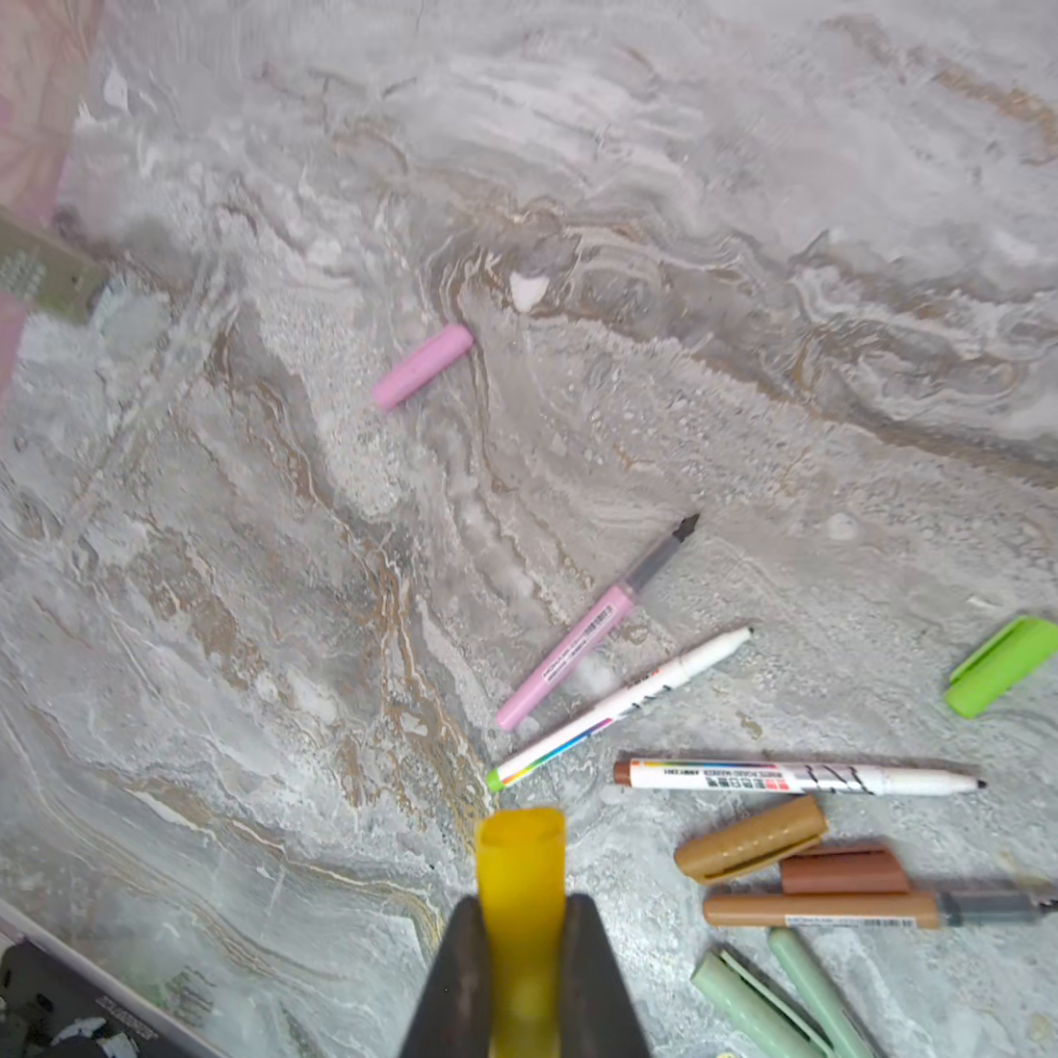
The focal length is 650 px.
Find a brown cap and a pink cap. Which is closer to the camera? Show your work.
Brown cap: at (721, 856), depth ≈ 24.9 cm
Pink cap: at (451, 343), depth ≈ 31.8 cm
Compare the depths: 24.9 < 31.8
Answer: brown cap
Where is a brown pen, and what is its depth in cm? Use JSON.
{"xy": [919, 908], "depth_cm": 22.5}
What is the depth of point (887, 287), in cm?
25.9
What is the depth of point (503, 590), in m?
0.305
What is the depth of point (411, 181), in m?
0.349
